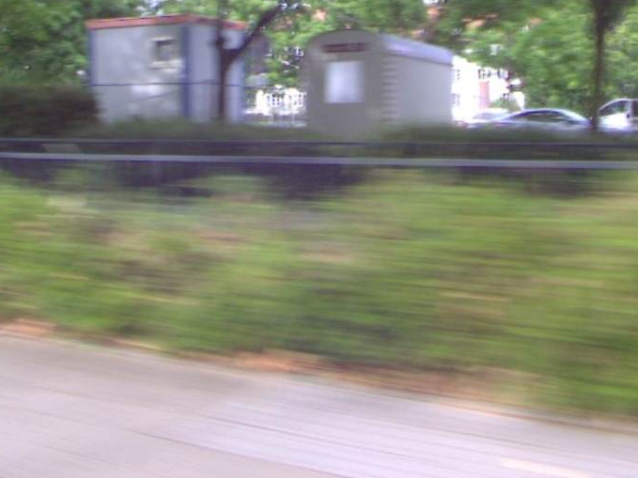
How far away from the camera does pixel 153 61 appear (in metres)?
21.2

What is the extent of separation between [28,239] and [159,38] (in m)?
16.0

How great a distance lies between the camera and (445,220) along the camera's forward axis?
477 centimetres

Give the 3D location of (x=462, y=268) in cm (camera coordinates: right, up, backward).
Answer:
(70, -13, -461)

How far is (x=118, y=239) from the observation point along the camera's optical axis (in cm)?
623

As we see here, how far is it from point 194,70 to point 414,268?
17178 millimetres

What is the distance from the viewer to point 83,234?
18.8 ft

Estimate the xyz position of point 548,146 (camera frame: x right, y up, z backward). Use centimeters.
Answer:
(289, 113, -1174)

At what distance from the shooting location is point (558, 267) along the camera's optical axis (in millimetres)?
4386

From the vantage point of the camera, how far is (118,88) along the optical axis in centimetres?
2172

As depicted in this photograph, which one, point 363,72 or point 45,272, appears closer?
point 45,272

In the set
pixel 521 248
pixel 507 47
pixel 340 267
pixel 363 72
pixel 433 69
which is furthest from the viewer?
pixel 507 47

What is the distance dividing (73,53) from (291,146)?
2372 centimetres

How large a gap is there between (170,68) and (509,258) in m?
17.6

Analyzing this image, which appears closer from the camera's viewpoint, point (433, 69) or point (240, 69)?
point (433, 69)

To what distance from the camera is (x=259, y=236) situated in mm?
5522

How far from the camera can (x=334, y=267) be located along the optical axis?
15.3ft

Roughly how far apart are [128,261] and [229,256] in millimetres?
723

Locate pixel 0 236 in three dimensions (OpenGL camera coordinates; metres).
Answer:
(-2.12, 0.02, -6.06)

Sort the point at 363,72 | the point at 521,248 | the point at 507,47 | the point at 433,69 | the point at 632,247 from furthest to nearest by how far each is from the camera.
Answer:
the point at 507,47 > the point at 433,69 > the point at 363,72 > the point at 521,248 > the point at 632,247

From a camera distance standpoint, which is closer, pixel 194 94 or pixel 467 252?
pixel 467 252

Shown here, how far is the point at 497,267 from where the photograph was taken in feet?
14.4

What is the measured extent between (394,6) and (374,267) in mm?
25486
